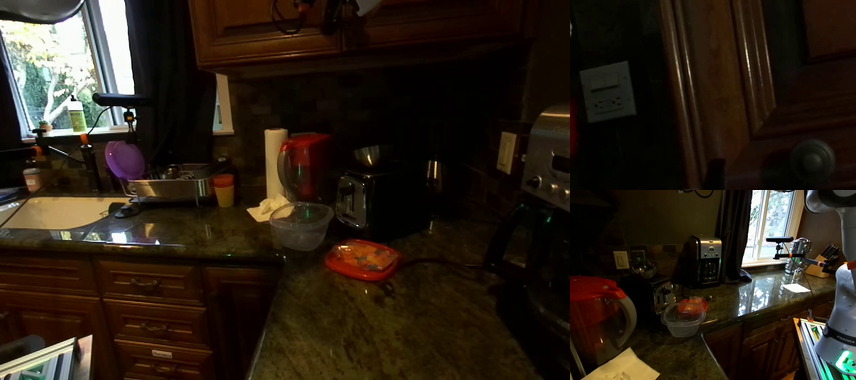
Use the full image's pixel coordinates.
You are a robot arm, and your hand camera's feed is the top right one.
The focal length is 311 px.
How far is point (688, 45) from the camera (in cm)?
22.3
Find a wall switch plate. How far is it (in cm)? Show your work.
Location: (608, 91)
Edge pixels: (602, 66), (613, 119)
Apparent size = √((613 - 602)² + (119 - 66)²) = 54 px
Actual size ≈ 11.2 cm
Depth = focal length · actual size / apparent size = 311 · 11.2 / 54 = 64.5 cm
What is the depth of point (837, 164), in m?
0.210
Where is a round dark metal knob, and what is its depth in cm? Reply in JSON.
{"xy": [812, 161], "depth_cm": 18.5}
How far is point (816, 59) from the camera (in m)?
0.208
